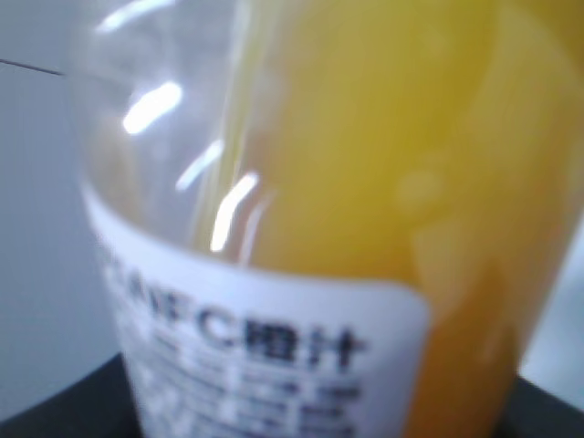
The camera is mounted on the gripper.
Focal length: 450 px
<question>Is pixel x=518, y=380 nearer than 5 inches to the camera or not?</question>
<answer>Yes</answer>
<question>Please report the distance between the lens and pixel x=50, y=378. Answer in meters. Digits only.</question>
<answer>0.375</answer>
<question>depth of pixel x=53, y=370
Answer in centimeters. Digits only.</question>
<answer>37.7</answer>
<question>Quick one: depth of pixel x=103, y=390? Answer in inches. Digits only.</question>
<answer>2.9</answer>
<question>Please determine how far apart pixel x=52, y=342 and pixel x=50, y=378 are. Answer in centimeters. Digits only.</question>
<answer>2.9</answer>
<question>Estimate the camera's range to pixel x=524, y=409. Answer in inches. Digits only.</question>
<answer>2.7</answer>
